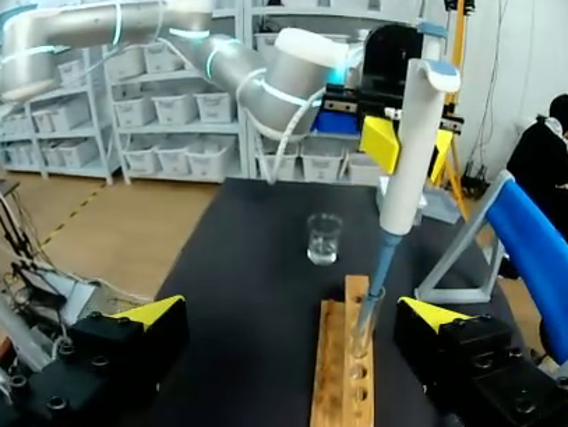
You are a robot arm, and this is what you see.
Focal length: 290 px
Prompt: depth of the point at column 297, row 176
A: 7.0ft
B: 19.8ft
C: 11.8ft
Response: A: 7.0ft

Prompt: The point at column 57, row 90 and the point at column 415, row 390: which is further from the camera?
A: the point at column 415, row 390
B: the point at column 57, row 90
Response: B: the point at column 57, row 90

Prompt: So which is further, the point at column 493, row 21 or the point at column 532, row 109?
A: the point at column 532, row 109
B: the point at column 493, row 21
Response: A: the point at column 532, row 109

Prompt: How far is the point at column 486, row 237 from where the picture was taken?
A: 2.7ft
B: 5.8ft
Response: B: 5.8ft

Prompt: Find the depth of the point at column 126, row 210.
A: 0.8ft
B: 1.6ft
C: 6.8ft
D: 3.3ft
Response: C: 6.8ft

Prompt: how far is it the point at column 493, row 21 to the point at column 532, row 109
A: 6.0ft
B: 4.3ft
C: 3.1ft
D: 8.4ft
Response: C: 3.1ft

